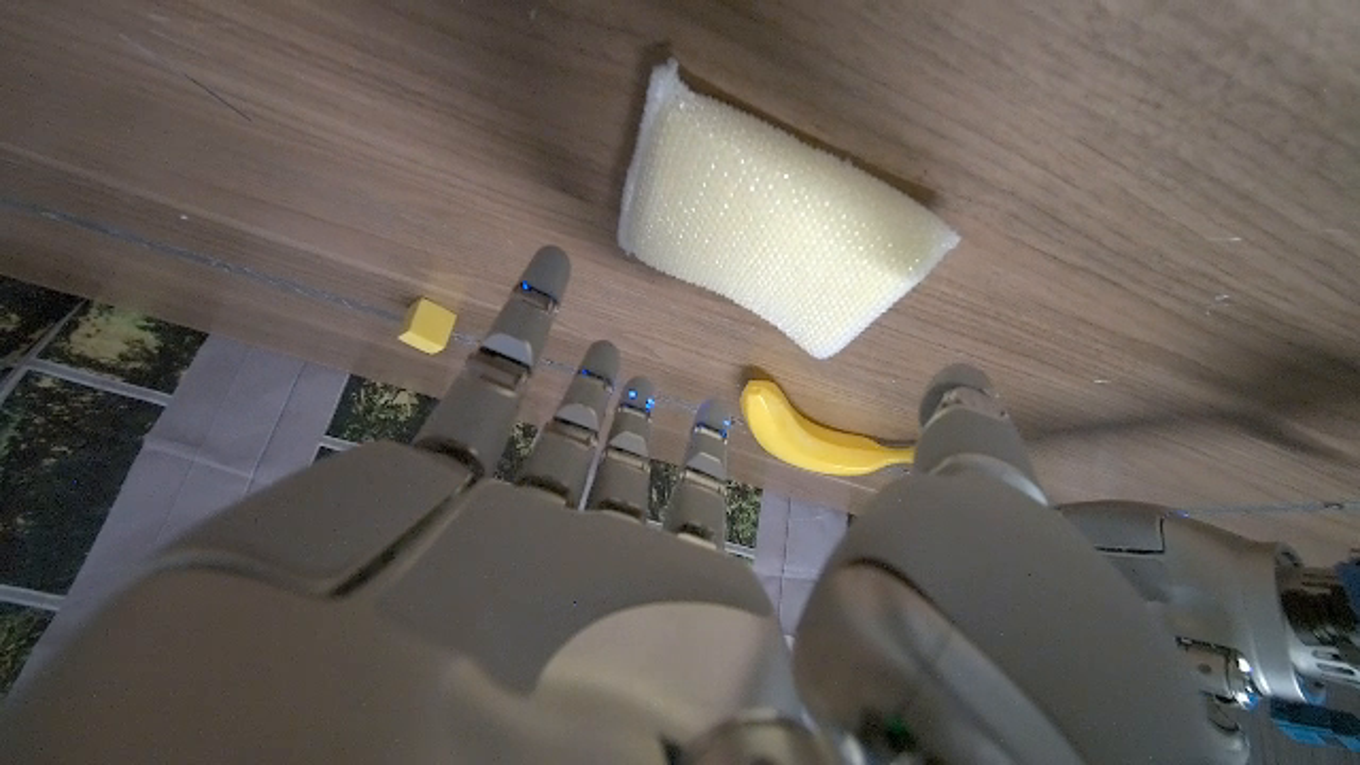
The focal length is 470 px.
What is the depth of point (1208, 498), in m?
0.355
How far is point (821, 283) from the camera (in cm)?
17.2
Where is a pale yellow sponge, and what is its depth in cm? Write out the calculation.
Location: (776, 234)
Edge pixels: (636, 149), (897, 300)
Apparent size = √((897 - 636)² + (300 - 149)²) = 302 px
Actual size ≈ 10.2 cm
Depth = focal length × actual size / apparent size = 470 × 10.2 / 302 = 15.9 cm
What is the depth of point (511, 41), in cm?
13.9
